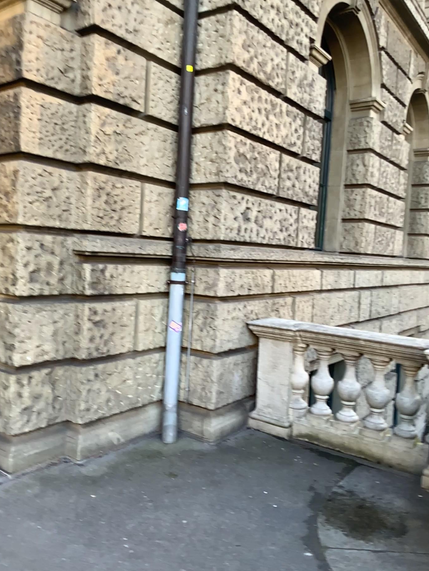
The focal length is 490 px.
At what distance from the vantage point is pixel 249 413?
4892 mm

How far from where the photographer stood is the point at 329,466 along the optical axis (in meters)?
3.99

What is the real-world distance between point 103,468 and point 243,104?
11.0ft

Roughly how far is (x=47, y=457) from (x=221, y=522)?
1528mm

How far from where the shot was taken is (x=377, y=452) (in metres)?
4.14

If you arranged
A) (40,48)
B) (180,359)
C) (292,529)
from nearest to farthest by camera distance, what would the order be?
(292,529), (40,48), (180,359)

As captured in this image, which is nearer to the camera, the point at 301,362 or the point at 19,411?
the point at 19,411

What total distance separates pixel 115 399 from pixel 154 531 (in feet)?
4.64

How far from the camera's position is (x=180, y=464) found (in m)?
3.87

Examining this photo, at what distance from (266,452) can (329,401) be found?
0.77 m

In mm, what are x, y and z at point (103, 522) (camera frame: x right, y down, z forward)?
(-675, 1442, 3003)

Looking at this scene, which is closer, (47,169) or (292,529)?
(292,529)

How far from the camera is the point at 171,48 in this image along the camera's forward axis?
13.9 feet

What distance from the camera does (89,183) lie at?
3.83 metres

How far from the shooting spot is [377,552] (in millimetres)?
2871

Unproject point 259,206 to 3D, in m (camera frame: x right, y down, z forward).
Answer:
(0.44, -0.78, 4.81)

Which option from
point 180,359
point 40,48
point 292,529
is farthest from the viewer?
point 180,359

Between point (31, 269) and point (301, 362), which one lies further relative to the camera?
point (301, 362)

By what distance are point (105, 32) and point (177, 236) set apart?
1.75 m

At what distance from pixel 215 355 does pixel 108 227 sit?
4.87 feet

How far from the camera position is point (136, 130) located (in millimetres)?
4069

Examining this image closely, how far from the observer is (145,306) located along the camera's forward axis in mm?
4377

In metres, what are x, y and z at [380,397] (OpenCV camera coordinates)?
(1.42, 0.95, 4.21)
